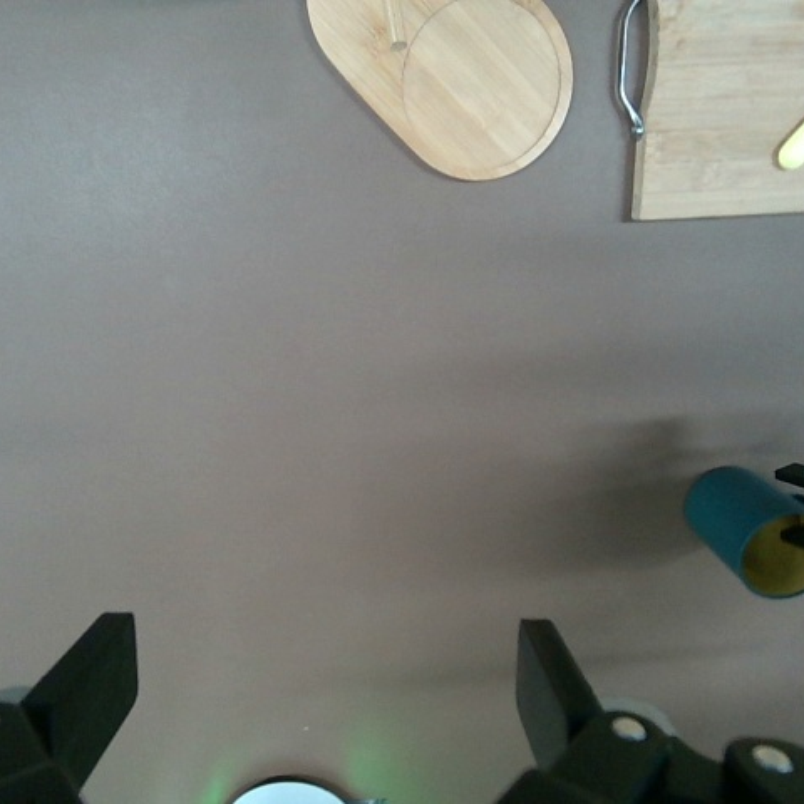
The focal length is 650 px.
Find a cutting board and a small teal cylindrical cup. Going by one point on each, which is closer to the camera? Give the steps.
Cutting board: at (466, 76), depth ≈ 47.9 cm
Small teal cylindrical cup: at (737, 511), depth ≈ 54.0 cm
Depths: 47.9 < 54.0
Answer: cutting board
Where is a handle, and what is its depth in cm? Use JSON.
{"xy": [640, 124], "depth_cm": 49.0}
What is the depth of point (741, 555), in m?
0.519
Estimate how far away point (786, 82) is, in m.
0.480
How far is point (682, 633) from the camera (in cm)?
65.1
